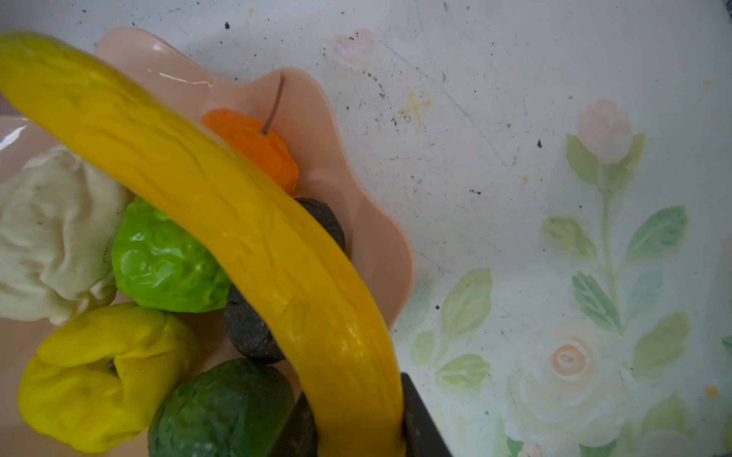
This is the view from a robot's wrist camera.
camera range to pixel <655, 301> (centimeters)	18.4
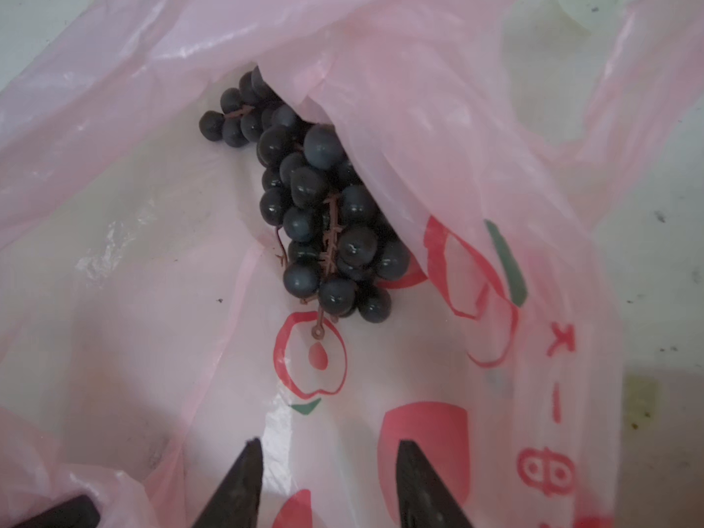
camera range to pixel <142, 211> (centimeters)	22.5
